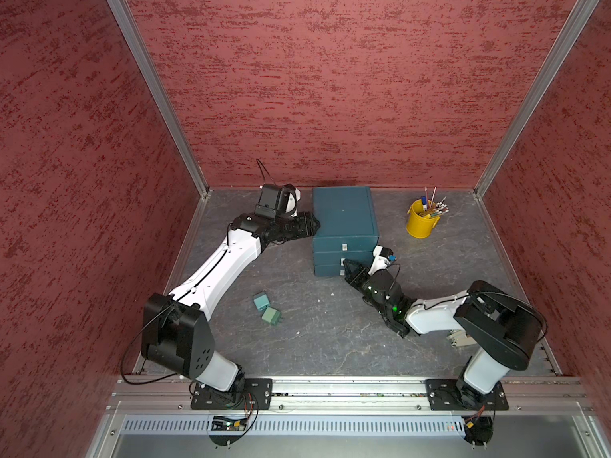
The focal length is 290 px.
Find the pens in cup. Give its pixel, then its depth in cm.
(434, 209), 95.6 cm
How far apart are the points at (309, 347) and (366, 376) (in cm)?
17.4
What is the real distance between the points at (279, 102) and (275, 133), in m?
0.125
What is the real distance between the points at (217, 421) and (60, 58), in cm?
90.3
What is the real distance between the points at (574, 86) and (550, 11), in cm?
20.8
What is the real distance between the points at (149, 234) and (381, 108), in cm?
85.2
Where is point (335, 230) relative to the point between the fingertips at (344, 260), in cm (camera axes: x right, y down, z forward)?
-3.0, -9.7, -6.1
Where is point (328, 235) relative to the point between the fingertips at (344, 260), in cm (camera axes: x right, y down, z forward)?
-4.9, -8.3, -7.1
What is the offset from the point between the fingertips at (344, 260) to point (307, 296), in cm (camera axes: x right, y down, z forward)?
-11.7, 12.3, 4.7
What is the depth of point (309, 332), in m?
0.862
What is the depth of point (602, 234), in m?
0.714
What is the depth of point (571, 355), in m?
0.807
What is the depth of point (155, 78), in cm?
88.4
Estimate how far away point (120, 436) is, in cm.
70.4
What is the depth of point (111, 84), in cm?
74.4
